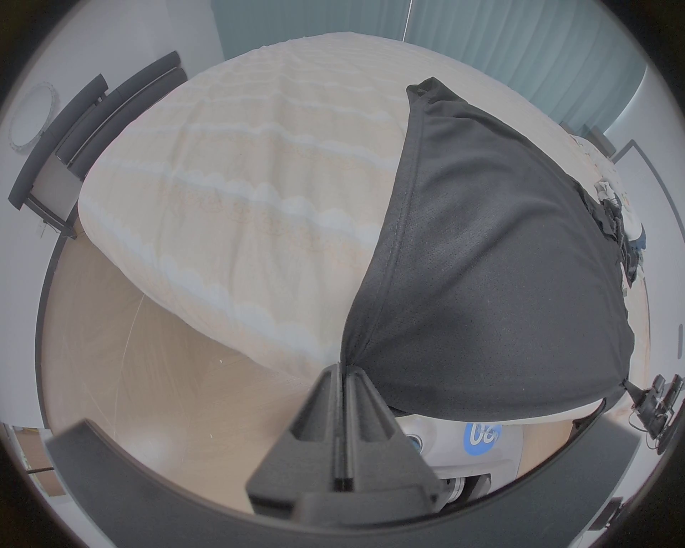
**What is the distance between the camera and the spot at (401, 174)? A rough figure will do.**
About 0.13 meters.

**What is the distance between the camera and the spot at (236, 317)? A rough figure will do.**
About 0.10 meters.

**What is the distance between the camera and the spot at (278, 298)? A rough figure will do.**
About 0.10 meters.

**What is the distance between the camera and the spot at (336, 320)? A rough figure will do.**
About 0.10 meters.

